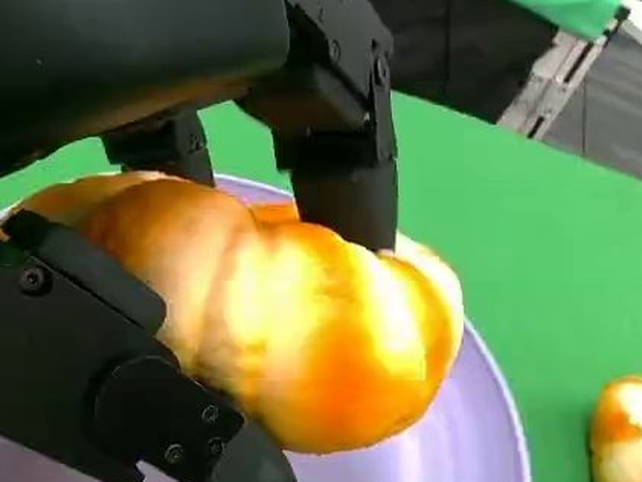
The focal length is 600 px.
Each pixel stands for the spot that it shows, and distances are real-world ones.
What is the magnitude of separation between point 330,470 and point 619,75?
14.962ft

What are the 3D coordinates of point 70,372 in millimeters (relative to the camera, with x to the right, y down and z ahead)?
(-34, 18, 81)

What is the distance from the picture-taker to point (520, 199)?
0.421 m

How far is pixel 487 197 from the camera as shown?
404mm

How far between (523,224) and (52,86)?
0.368 m

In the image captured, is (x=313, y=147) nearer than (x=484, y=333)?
Yes

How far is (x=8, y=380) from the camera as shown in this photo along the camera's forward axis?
0.249 ft

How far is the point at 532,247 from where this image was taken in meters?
0.373

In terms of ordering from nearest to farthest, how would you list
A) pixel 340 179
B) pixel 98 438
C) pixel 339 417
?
pixel 98 438
pixel 339 417
pixel 340 179

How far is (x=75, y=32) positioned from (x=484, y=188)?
14.86 inches

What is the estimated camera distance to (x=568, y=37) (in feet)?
2.963

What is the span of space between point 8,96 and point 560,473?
242mm

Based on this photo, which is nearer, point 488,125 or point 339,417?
point 339,417

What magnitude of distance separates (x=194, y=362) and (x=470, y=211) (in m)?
0.305

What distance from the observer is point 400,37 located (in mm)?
893

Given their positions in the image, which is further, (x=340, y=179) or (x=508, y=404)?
(x=508, y=404)

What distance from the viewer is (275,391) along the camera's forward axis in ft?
0.335

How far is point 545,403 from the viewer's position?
265 mm

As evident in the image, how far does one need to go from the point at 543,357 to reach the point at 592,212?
0.201 metres

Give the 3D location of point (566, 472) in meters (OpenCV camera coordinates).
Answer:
(0.097, 0.092, 0.240)

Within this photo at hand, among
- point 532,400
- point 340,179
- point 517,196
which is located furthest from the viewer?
point 517,196

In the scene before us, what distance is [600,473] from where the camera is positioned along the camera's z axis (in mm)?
231

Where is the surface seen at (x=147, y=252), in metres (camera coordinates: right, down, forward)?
(-0.029, 0.002, 0.101)
